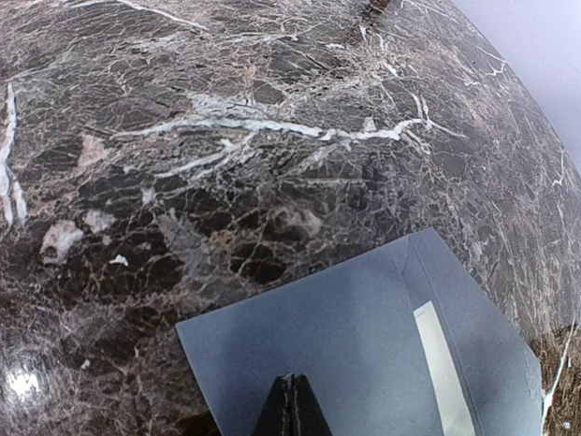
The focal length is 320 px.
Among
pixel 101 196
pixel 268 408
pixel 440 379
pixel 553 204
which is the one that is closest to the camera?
pixel 268 408

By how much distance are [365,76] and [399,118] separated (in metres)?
0.04

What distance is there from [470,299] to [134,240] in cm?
15.8

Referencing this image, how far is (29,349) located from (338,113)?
0.556ft

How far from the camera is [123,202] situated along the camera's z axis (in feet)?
0.33

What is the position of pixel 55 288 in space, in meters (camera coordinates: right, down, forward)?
(-0.074, 0.022, 0.081)

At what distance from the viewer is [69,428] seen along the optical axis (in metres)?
0.07

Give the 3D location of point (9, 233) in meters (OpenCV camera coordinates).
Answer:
(-0.095, 0.005, 0.079)

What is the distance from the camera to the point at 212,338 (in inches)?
3.77

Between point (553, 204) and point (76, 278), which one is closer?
point (76, 278)

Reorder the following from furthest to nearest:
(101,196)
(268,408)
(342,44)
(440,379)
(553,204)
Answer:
(553,204) → (342,44) → (440,379) → (101,196) → (268,408)

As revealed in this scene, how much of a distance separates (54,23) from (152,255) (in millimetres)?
141

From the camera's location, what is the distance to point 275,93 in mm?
150

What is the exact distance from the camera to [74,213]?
92mm

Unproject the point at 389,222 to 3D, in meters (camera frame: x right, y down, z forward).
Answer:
(0.046, 0.002, 0.145)

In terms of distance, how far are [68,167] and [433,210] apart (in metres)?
0.17

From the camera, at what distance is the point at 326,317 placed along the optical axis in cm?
11.3

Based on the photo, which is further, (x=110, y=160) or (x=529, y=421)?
(x=529, y=421)

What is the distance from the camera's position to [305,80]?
0.536 feet

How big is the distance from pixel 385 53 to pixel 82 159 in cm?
21.6

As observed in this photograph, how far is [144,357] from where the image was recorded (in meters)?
0.09

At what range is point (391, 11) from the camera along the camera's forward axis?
0.27 m
